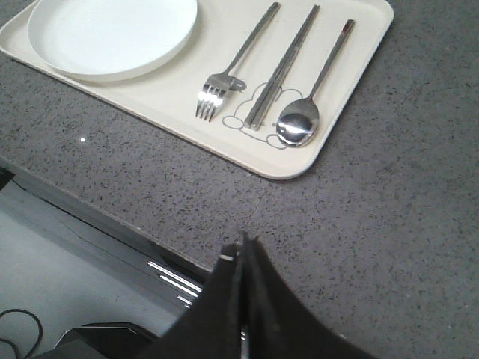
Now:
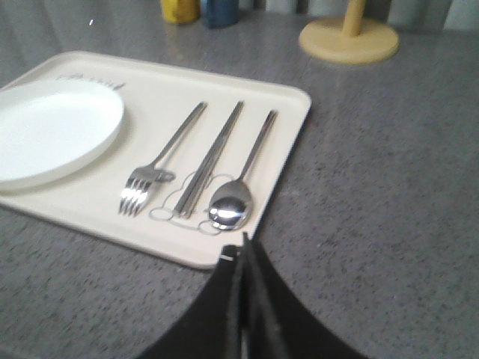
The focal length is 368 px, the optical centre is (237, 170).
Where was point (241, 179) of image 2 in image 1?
[310, 98]
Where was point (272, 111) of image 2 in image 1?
[349, 21]
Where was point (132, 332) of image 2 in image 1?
[209, 221]
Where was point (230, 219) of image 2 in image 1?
[296, 135]
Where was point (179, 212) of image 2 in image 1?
[249, 124]
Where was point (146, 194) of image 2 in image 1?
[220, 103]
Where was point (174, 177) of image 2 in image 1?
[245, 86]
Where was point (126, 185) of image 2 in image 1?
[202, 91]
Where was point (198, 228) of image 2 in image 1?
[266, 141]
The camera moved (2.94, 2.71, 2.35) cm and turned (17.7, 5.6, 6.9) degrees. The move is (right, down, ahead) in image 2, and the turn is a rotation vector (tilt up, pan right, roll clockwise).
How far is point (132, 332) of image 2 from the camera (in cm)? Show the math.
Same point in image 1: (209, 221)
Lens distortion: small
Corrected for the turn = (209, 221) rotated by (-17.7, -5.6, -6.9) degrees = (182, 353)
Disparity in x = 182 − 132 = 50 px
Pixels from centre = 182 − 237 = -55 px
Depth = (focal length × move right − pixels from centre × move ahead) ÷ disparity = (368 × 2.94 − (-55) × 2.35) ÷ 50 = (1081.92 − (-129.25)) ÷ 50 = 1211.17 ÷ 50 = 24.2 cm
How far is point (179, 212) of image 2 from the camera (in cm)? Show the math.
Same point in image 1: (249, 124)
Lens distortion: small
Corrected for the turn = (249, 124) rotated by (-17.7, -5.6, -6.9) degrees = (214, 240)
Disparity in x = 214 − 179 = 35 px
Pixels from centre = 214 − 237 = -23 px
Depth = (focal length × move right − pixels from centre × move ahead) ÷ disparity = (368 × 2.94 − (-23) × 2.35) ÷ 35 = (1081.92 − (-54.05)) ÷ 35 = 1135.97 ÷ 35 = 32.5 cm
